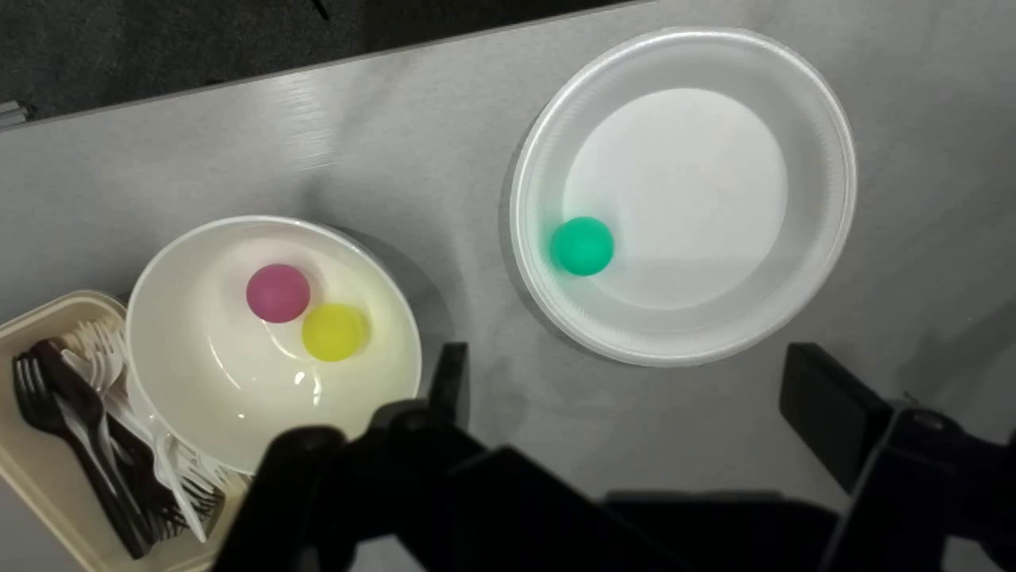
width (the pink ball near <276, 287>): 1.5 inches
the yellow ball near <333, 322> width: 1.6 inches
